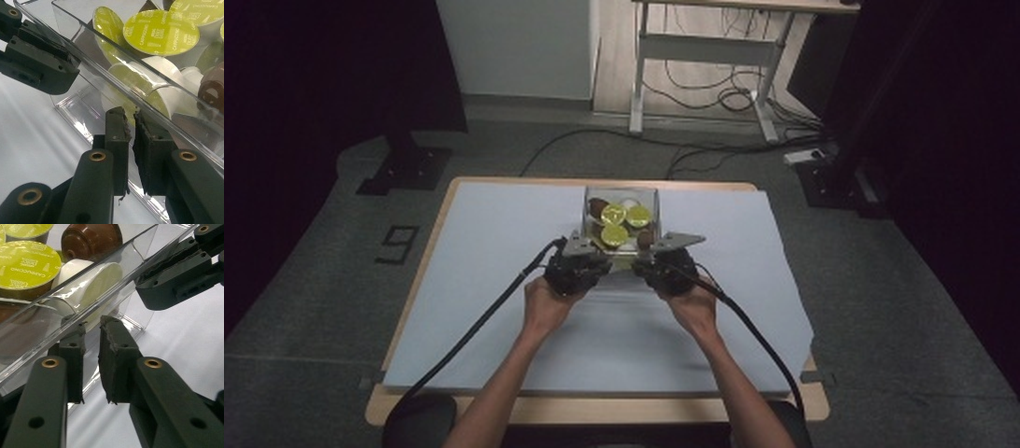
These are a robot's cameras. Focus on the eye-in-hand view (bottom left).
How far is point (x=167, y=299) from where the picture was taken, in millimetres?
roughly 130 mm
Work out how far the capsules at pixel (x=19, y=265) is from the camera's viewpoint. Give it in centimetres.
roughly 11.6 cm
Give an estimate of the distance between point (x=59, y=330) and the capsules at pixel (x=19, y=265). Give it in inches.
roughly 2.3 in
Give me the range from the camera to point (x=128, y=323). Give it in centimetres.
roughly 22.8 cm
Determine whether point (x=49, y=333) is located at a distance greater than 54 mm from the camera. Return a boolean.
true
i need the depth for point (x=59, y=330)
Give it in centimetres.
roughly 8.9 cm
